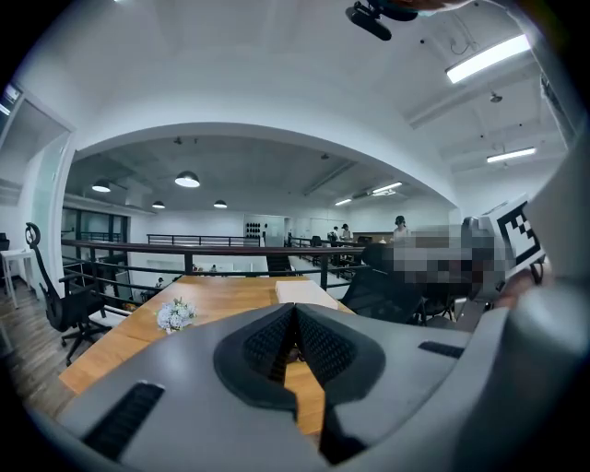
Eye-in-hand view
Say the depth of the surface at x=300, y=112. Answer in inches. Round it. 48 inches.
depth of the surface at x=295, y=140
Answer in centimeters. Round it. 131 centimeters.
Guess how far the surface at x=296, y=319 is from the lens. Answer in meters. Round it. 0.10 meters.
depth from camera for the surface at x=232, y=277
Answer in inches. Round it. 39 inches.
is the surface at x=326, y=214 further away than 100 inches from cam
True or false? True.
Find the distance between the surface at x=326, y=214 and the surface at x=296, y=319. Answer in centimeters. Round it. 566 centimeters.
